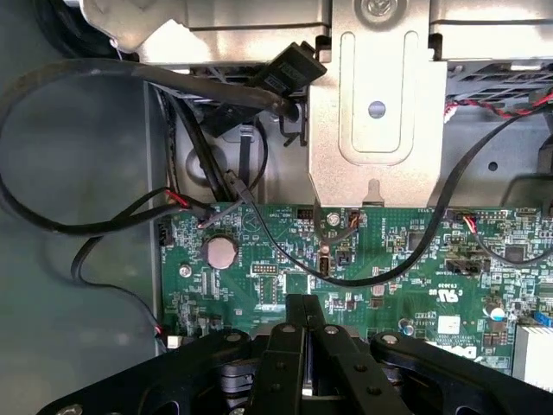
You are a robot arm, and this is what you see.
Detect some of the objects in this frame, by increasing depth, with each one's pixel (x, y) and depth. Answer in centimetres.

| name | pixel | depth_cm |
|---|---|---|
| silver metal bracket | [376, 116] | 12.1 |
| black cable | [547, 253] | 20.4 |
| red wire | [504, 114] | 20.9 |
| black cable | [346, 233] | 21.1 |
| green circuit board | [458, 299] | 21.3 |
| black cable | [213, 174] | 22.0 |
| black cable | [168, 114] | 22.1 |
| black cable | [259, 126] | 22.2 |
| black cable | [244, 173] | 23.0 |

